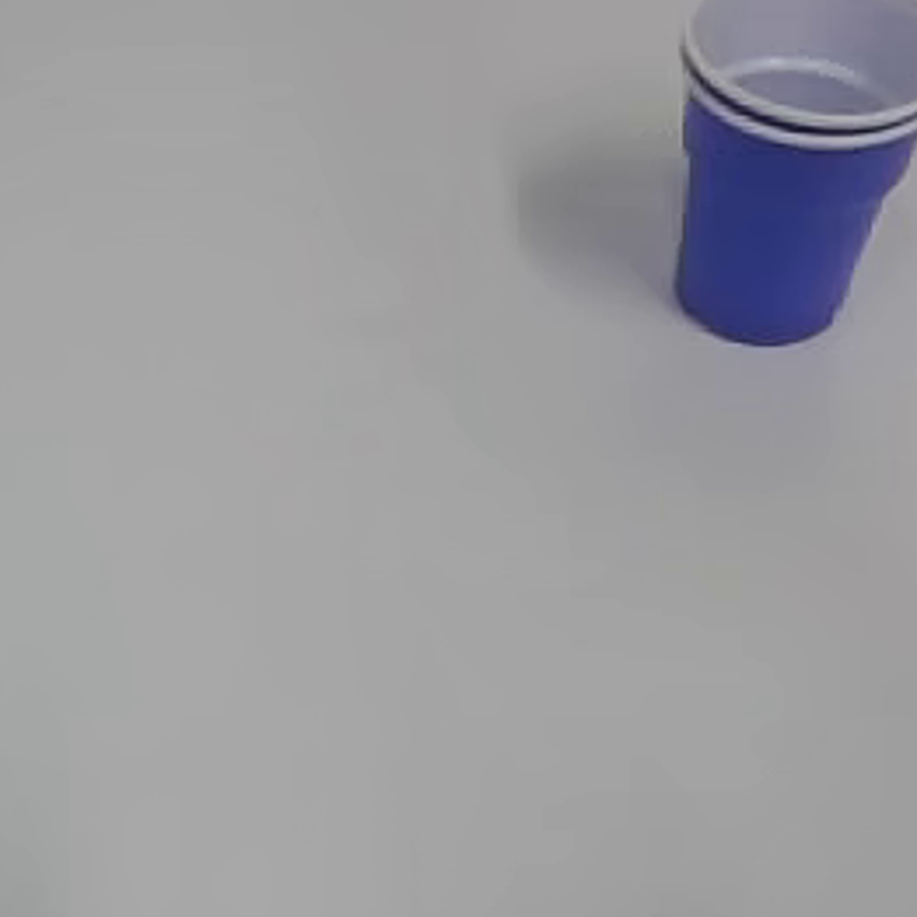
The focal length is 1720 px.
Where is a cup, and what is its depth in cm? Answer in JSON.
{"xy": [820, 68], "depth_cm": 50.5}
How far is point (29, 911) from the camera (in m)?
0.397
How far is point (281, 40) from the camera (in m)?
0.619
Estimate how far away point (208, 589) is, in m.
0.458
